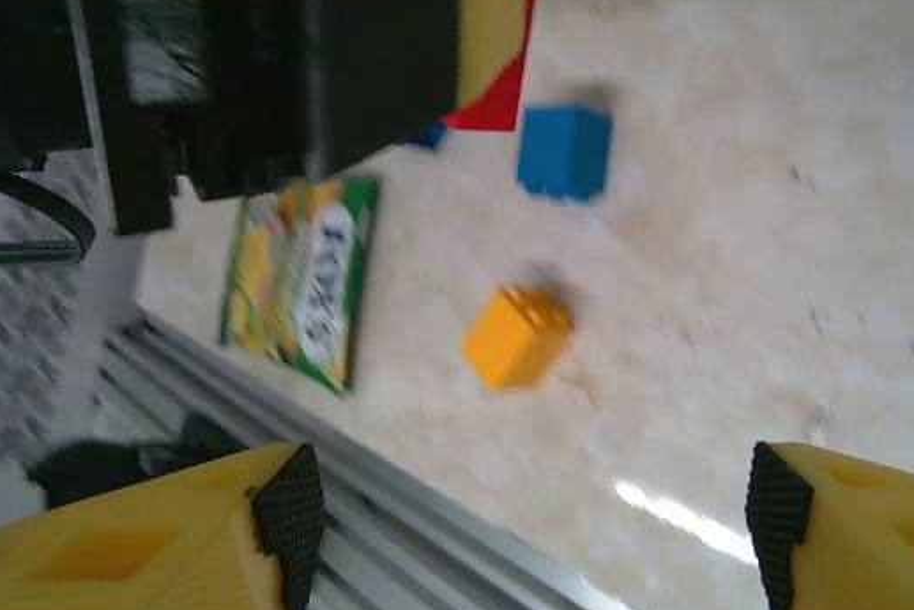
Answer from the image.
**Along the approach direction, how far is the yellow brick at 522,329 past the fingertips? Reply in plain English.**
The gripper's remaining advance to be level with the yellow brick at 522,329 is 19.6 cm.

**How far is the fingertip position from the studded blue brick at 564,140? Reply in plain English.**
The gap from the gripper tips to the studded blue brick at 564,140 is around 23.4 cm.

**Where is the yellow brick at 522,329 left-right relative to the gripper fingers, and how far? Reply in plain English.**
The lateral move that lines the hand up with the yellow brick at 522,329 is 0.4 cm to the left.

